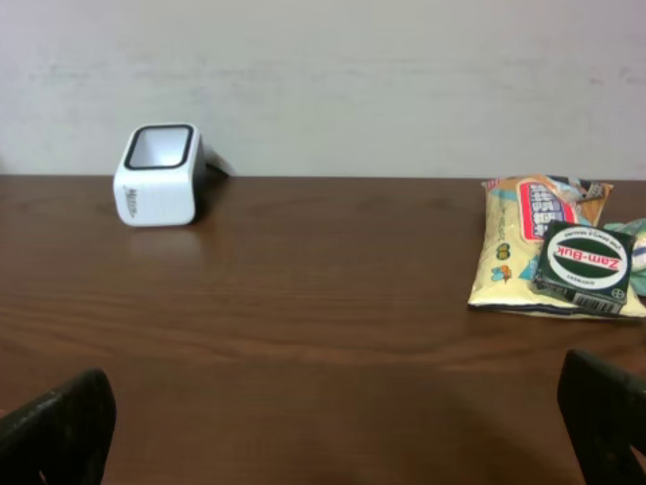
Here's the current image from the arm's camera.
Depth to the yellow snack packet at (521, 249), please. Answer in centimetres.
37.0 centimetres
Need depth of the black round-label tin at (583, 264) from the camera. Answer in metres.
0.335 metres
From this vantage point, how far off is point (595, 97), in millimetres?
526 millimetres
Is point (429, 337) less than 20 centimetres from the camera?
nope
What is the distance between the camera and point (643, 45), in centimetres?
49.3 centimetres
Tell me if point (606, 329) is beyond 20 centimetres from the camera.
yep
